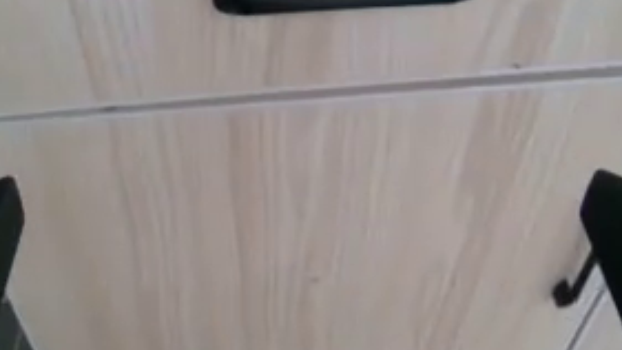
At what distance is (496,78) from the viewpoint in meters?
0.47

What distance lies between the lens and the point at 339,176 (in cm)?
50.4

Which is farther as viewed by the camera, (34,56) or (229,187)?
(229,187)

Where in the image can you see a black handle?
(348, 1)

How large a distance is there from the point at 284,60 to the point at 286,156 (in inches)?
3.22

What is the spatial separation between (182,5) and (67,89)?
0.274ft

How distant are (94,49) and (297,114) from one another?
130mm

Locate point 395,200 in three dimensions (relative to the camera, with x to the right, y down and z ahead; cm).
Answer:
(6.0, 1.9, 53.5)

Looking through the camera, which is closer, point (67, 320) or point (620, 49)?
point (620, 49)

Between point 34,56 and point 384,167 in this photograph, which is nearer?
point 34,56

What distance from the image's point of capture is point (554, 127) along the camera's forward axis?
515 mm

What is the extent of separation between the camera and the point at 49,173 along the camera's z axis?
0.45 metres

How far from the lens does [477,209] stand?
556 millimetres

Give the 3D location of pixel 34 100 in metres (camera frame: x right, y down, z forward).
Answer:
(-0.154, -0.041, 0.398)

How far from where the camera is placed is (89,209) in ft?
1.57

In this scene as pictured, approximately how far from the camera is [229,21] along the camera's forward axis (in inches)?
15.17

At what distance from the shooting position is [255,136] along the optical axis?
45.7cm

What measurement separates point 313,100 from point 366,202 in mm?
116
